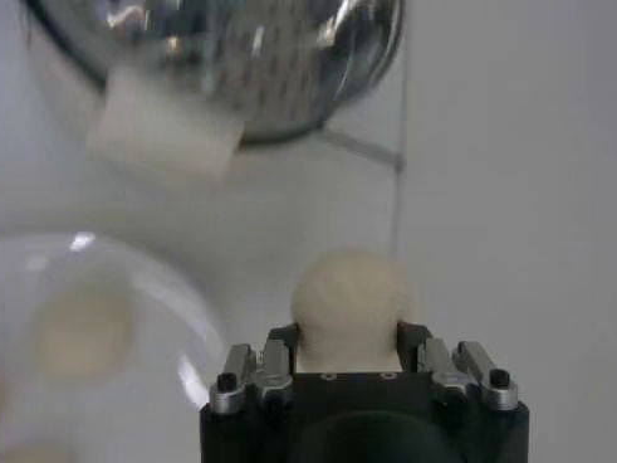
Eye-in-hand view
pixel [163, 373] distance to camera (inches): 16.5
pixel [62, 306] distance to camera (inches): 15.1
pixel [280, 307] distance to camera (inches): 19.8
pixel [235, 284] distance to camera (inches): 18.9
